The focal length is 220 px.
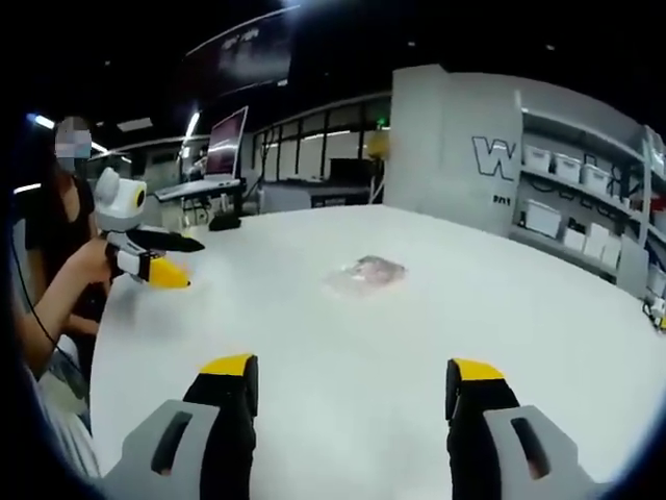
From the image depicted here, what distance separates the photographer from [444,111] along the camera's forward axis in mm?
2031

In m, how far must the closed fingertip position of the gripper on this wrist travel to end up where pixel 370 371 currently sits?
0.067

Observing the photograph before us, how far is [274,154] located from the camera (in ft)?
15.778

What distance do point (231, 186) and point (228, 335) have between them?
536mm

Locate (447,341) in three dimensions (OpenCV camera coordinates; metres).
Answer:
(0.116, 0.092, 0.215)

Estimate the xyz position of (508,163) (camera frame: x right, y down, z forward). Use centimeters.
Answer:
(182.6, -106.9, 177.8)

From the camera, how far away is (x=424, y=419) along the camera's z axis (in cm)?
12.8

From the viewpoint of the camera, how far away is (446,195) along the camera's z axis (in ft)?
7.559

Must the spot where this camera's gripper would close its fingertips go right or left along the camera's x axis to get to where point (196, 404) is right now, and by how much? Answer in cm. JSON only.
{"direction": "left", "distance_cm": 6.7}

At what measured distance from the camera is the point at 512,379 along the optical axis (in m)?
0.149

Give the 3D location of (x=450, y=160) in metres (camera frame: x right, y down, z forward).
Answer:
(1.244, -1.156, 2.202)

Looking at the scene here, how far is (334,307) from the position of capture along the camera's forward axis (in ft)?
0.870

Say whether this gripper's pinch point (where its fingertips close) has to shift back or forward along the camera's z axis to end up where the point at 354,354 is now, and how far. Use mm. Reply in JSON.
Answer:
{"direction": "forward", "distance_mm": 67}

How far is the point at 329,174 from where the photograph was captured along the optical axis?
4.062 meters

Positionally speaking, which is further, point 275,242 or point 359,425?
point 275,242

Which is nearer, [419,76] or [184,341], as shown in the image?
[184,341]

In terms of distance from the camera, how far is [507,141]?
171.0 cm

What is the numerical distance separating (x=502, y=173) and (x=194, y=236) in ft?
8.894

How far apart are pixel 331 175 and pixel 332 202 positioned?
1.498 m

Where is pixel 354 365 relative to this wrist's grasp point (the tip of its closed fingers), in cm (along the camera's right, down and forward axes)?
(-0.3, 4.0, 5.4)

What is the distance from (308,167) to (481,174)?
3.394 meters

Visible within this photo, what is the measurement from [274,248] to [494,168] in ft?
8.407

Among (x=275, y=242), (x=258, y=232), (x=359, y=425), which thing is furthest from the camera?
(x=258, y=232)

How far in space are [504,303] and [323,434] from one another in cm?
32.8

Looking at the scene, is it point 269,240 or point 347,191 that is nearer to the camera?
point 269,240

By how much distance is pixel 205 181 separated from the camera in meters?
0.592

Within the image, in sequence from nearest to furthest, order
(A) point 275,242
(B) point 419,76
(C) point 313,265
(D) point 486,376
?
1. (D) point 486,376
2. (C) point 313,265
3. (A) point 275,242
4. (B) point 419,76
